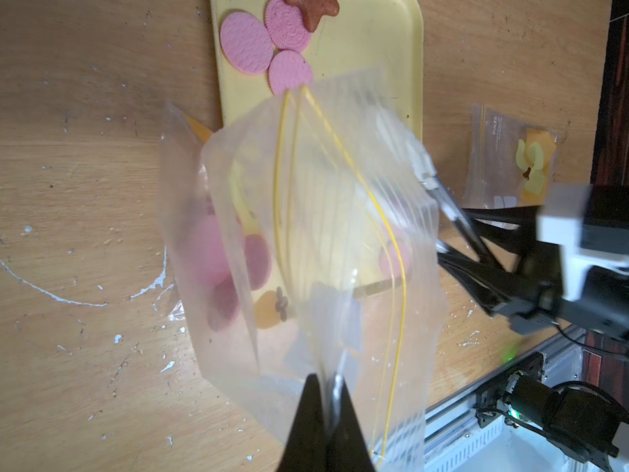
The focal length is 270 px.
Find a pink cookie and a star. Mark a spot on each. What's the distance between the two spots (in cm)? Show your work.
Pink cookie: pixel (245, 39), depth ≈ 22.7 cm
Star: pixel (328, 7), depth ≈ 24.8 cm
Gap in the image plane ≈ 8.2 cm
Depth gap = 24.8 - 22.7 = 2.1 cm
Total distance = √(gap in the image plane² + depth gap²) = √(8.2² + 2.1²) = 8.5 cm
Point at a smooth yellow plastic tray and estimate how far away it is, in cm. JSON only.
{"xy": [373, 36], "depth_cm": 28.7}
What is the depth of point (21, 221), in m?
0.179
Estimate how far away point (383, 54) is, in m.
0.296
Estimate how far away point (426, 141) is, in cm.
34.2
